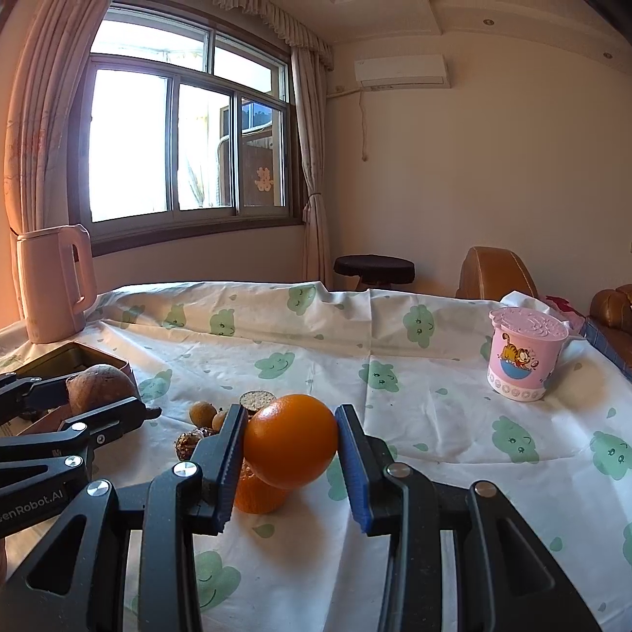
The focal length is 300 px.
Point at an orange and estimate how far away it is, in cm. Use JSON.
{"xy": [291, 435], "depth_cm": 10.1}
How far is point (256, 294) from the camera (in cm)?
46.1
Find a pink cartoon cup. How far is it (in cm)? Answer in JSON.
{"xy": [529, 339], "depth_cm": 23.0}
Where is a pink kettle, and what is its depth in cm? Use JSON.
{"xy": [57, 284], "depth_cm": 42.5}
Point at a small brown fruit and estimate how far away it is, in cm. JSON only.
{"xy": [202, 411], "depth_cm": 24.7}
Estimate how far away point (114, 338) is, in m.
0.43
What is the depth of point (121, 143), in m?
1.09
